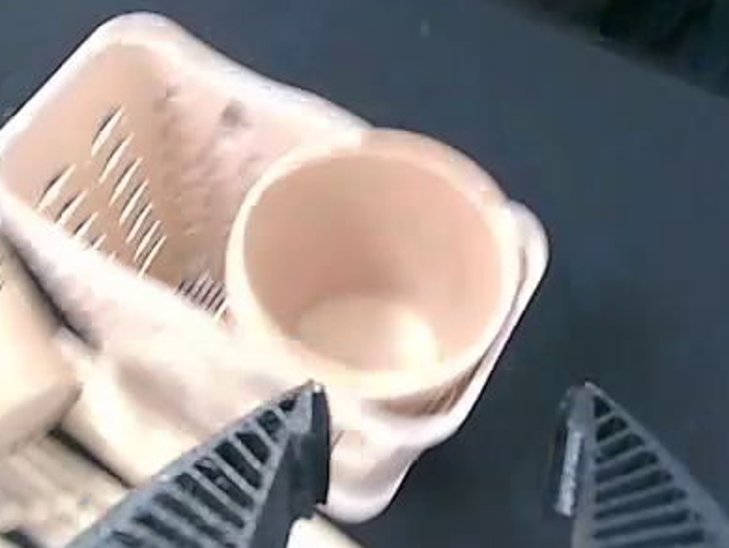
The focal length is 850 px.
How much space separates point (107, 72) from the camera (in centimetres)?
28.2

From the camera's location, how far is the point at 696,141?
426mm

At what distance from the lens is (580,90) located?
16.98 inches

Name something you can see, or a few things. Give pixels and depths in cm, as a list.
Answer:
- basket (109, 167): 30.4 cm

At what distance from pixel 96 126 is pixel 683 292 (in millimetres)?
270

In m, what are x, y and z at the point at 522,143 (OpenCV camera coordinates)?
(0.078, -0.065, 0.418)

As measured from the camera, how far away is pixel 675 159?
0.421 m

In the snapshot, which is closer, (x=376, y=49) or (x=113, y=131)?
(x=113, y=131)

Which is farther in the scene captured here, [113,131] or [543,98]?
[543,98]

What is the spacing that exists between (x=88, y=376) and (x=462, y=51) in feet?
0.789

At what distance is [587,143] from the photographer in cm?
42.1

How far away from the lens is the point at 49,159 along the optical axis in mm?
276

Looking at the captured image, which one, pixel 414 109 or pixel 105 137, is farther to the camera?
pixel 414 109

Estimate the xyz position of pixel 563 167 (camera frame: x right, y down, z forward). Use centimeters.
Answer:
(9.8, -5.2, 41.5)

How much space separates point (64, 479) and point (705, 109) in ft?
1.149

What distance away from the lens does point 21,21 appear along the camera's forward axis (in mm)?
420

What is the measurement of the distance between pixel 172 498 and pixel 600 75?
38.5 centimetres

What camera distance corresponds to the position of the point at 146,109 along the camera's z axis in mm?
306
